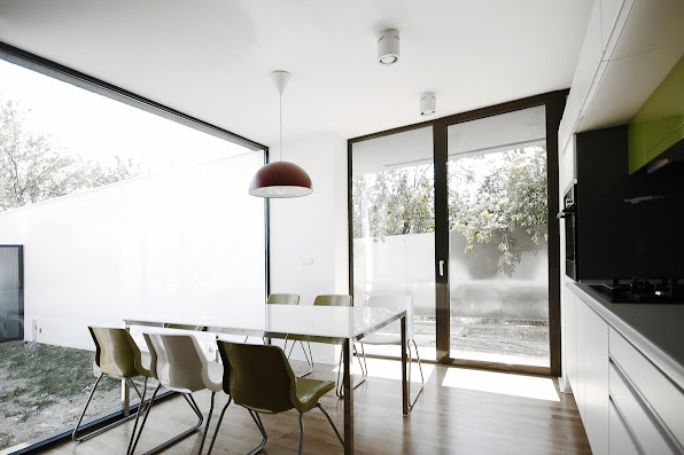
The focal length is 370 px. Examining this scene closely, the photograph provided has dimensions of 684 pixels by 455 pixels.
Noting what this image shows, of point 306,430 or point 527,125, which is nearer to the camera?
point 306,430

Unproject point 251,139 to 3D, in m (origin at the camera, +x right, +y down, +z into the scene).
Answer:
(-1.21, -1.19, 5.04)

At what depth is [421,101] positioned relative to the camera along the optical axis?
3.75 metres

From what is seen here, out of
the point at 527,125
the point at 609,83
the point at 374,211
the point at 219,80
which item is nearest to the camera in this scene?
the point at 609,83

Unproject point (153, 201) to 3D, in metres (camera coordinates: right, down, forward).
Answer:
(-1.88, -0.26, 3.71)

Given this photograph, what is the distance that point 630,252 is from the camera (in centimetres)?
255

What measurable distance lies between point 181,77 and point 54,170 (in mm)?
1252

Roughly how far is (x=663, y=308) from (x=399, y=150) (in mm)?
3587

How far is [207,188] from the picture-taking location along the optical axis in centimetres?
449

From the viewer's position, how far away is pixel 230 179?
4.87 metres

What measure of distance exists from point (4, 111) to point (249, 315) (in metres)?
2.22

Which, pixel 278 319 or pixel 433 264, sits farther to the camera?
pixel 433 264

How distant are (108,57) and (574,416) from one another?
14.9 feet

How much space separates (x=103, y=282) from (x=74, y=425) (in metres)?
1.11

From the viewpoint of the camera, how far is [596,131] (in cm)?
271

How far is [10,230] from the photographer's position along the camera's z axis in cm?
260

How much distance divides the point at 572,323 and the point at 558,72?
7.17ft

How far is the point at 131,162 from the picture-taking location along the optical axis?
3.51 meters

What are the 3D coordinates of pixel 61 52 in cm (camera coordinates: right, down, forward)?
(-209, -131, 279)

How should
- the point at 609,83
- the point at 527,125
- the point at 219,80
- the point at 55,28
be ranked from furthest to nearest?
the point at 527,125 > the point at 219,80 > the point at 55,28 > the point at 609,83

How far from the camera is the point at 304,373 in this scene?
4.22m

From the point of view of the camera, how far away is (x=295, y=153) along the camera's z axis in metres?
5.07

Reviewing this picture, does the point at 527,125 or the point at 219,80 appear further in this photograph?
the point at 527,125
